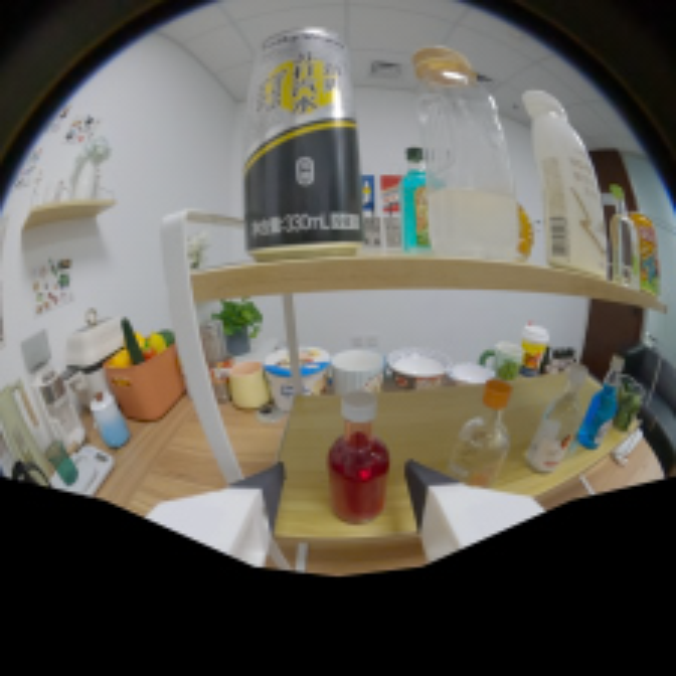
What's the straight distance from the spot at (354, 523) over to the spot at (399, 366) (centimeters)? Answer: about 45.2 cm
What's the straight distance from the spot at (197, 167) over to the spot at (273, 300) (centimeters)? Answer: about 112.4 cm
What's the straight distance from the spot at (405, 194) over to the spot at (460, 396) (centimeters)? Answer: about 24.0 cm
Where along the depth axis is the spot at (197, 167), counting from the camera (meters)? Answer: about 1.142 m
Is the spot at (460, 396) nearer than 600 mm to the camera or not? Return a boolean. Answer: true
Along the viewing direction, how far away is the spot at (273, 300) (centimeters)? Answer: about 192.0 cm
